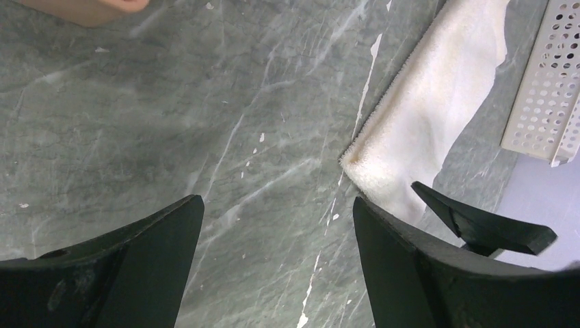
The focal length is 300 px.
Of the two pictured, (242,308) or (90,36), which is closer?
(90,36)

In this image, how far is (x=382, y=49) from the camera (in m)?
0.27

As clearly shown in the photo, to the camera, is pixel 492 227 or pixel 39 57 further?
pixel 492 227

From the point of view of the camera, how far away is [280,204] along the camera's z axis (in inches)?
9.71

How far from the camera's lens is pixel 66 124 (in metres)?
0.14

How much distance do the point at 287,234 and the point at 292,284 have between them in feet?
0.20

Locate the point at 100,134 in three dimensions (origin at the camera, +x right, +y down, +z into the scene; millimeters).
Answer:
(-98, -16, 153)

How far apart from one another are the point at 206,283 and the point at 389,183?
0.20 metres

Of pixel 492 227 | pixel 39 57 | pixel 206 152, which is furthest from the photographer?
pixel 492 227

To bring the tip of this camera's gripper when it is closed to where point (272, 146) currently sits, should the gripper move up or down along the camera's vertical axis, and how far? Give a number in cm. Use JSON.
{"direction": "up", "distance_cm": 3.2}

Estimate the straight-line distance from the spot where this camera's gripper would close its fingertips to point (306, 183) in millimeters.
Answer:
111

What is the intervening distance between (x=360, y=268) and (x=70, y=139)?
0.33 m

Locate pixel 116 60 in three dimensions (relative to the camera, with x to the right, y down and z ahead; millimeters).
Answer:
(-87, -53, 147)

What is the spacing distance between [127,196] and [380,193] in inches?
9.37

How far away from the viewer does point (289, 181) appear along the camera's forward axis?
0.24 meters

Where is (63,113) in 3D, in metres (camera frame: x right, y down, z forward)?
(-0.108, -0.025, 0.141)

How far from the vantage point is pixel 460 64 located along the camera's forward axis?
326mm

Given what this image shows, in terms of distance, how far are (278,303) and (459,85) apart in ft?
1.02

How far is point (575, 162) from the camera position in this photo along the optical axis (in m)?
0.63

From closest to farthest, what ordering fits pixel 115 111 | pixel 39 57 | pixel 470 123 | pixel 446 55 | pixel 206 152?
pixel 39 57
pixel 115 111
pixel 206 152
pixel 446 55
pixel 470 123

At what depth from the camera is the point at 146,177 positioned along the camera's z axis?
0.568 feet

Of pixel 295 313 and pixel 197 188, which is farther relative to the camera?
pixel 295 313

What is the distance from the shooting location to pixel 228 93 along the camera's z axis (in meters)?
0.19

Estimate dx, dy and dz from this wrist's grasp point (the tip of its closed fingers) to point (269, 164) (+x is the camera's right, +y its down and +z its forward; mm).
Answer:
(-9, -19, 78)

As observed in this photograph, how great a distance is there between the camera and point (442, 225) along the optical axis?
48.9 cm

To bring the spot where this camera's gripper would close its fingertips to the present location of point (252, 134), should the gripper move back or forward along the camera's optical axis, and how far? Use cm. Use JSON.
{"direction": "forward", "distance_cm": 6.0}

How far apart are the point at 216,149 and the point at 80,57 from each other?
8.7 centimetres
